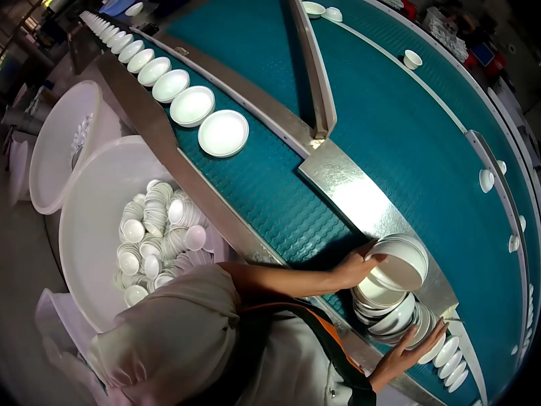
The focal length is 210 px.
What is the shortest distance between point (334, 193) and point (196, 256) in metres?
0.663

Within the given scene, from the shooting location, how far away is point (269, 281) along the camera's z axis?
0.318 metres

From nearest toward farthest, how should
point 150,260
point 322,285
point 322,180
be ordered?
point 322,285 → point 322,180 → point 150,260

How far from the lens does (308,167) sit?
1.406 feet

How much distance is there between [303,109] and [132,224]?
2.997ft

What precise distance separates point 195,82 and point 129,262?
2.747 feet

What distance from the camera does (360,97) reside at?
48.9 centimetres

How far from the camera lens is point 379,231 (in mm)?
404

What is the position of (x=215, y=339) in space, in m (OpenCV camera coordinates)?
(-0.039, 0.103, 0.129)

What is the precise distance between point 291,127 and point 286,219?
0.206 m

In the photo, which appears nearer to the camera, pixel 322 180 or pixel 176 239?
pixel 322 180

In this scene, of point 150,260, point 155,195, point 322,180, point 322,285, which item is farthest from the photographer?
point 155,195

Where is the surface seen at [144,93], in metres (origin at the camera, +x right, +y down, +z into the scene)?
(-0.364, -0.318, 0.461)

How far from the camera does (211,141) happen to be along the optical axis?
431 mm

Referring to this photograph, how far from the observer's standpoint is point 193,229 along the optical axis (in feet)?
2.763

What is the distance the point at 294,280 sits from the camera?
0.318 m

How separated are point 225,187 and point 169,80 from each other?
360 millimetres

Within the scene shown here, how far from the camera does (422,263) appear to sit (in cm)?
24.8

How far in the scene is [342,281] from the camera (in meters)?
0.306

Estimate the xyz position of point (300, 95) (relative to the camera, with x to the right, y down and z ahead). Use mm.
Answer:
(85, -286, 500)

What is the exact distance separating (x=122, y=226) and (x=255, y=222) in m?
0.850
